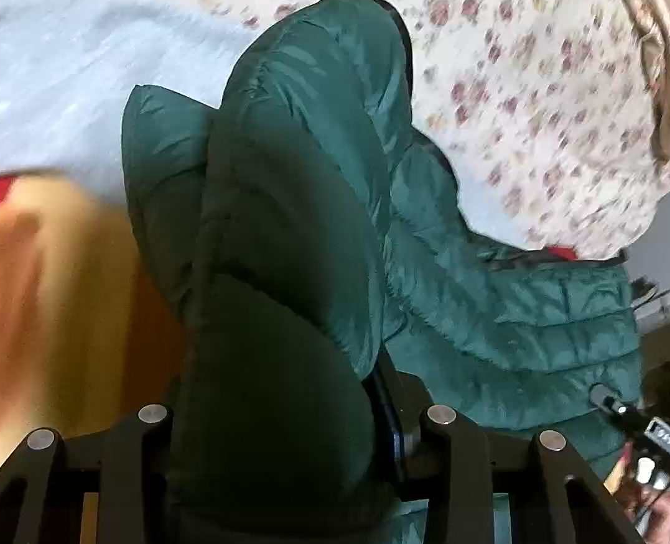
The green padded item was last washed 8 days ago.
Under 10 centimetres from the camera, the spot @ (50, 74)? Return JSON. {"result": false}
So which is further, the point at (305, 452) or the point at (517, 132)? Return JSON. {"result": "point at (517, 132)"}
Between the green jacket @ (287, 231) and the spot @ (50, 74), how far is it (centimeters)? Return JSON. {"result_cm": 23.7}
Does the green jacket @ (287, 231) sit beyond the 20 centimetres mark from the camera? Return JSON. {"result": false}
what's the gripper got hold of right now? It's holding a dark green quilted, padded garment.
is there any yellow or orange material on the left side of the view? Yes, there's yellow-orange material on the left.
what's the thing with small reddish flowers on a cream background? floral-patterned fabric
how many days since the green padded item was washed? It was last washed 8 days ago.
